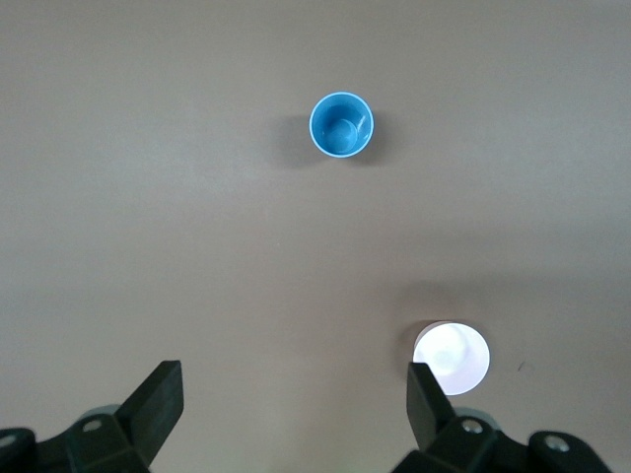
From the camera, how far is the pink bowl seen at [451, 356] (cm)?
62.2 cm, roughly.
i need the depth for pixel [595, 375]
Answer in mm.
630 mm, roughly.
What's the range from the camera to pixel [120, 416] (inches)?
It's 4.5 in away.
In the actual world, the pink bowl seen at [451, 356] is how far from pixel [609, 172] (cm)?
About 38.0 cm apart.
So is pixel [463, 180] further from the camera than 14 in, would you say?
yes
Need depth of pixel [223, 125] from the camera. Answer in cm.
Around 60.0 cm.
